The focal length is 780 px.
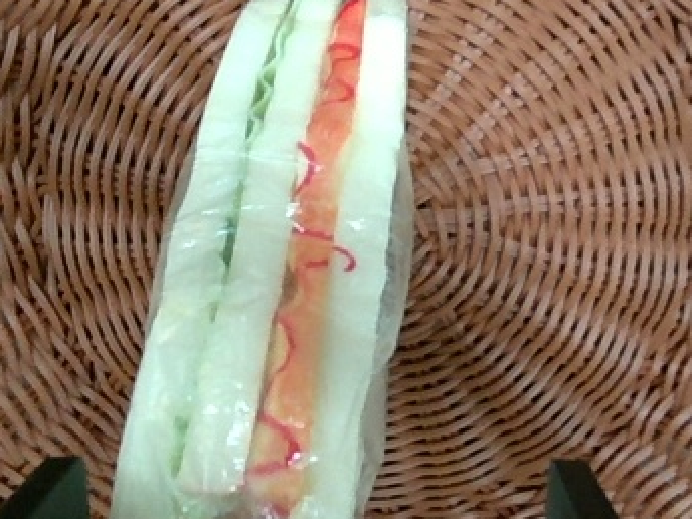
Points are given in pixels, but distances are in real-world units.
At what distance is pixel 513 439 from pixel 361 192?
0.411ft

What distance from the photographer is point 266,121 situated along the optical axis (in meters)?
0.19

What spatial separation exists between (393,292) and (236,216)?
0.04 metres

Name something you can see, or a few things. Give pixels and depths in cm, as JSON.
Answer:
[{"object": "round reddish-brown wicker basket", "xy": [676, 131], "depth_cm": 24.0}, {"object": "sandwich", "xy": [276, 332], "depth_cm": 16.5}]

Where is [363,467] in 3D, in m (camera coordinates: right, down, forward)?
(0.004, 0.044, 0.168)

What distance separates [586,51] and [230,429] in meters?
0.16

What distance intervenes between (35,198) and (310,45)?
0.376 feet

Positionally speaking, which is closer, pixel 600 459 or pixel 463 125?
pixel 463 125

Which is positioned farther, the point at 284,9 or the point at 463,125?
the point at 463,125

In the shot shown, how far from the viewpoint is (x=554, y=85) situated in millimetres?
235

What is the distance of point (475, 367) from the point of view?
26.1 centimetres

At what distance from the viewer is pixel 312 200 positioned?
18.0 cm

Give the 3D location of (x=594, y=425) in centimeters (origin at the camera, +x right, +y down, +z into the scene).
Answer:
(8.4, 5.6, 26.1)

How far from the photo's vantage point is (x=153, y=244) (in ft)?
0.84

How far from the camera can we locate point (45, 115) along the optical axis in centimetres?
25.3

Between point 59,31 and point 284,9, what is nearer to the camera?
point 284,9

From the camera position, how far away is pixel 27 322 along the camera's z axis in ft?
0.86

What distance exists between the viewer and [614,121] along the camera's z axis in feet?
0.78
